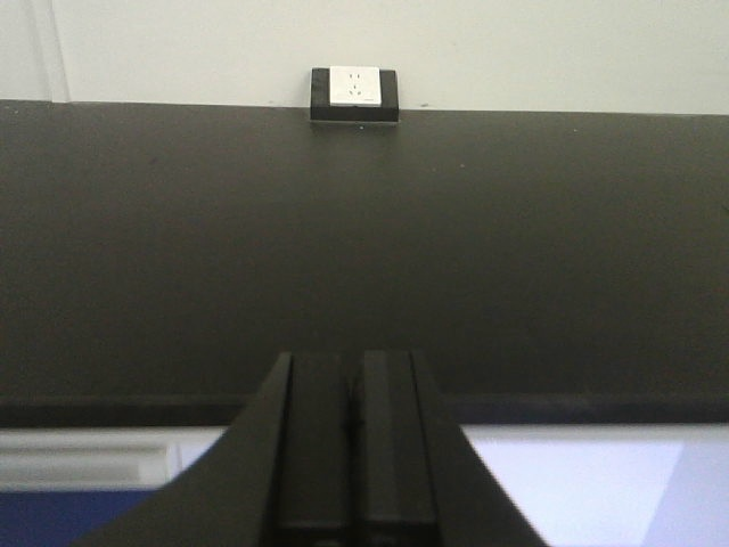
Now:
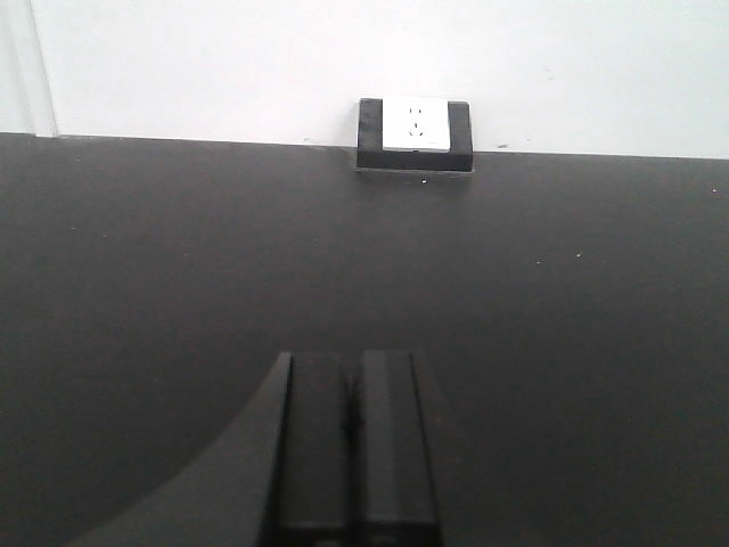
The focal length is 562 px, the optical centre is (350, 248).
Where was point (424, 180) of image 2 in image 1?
[361, 126]
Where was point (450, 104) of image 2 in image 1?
[381, 71]
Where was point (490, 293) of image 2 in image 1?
[399, 185]
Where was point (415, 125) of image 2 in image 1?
[354, 87]
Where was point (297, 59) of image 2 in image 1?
[261, 37]
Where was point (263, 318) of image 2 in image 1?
[246, 199]
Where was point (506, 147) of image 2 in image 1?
[426, 106]
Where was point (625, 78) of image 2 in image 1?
[513, 49]
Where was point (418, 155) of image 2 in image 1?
[357, 109]
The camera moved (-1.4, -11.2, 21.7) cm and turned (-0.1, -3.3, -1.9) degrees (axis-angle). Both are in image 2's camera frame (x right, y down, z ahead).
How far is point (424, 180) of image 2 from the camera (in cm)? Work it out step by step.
Match in image 1: (361, 126)
Lens distortion: small
Corrected for the turn = (361, 126) rotated by (0.1, 3.3, 1.9) degrees = (398, 126)
Parallax in y = 126 − 180 = -54 px
Pixels from centre = 126 − 248 = -122 px
Depth = (focal length × move down − pixels from centre × move ahead) / parallax = (562 × (-11.2) − (-122) × 21.7) / (-54) = (-6294.4 − (-2647.4)) / (-54) = -3647 / (-54) = 67.5 cm
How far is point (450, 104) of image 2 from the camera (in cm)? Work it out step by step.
Match in image 1: (381, 71)
Lens distortion: small
Corrected for the turn = (381, 71) rotated by (0.1, 3.3, 1.9) degrees = (420, 71)
Parallax in y = 71 − 104 = -33 px
Pixels from centre = 71 − 248 = -177 px
Depth = (focal length × move down − pixels from centre × move ahead) / parallax = (562 × (-11.2) − (-177) × 21.7) / (-33) = (-6294.4 − (-3840.9)) / (-33) = -2453.5 / (-33) = 74.3 cm
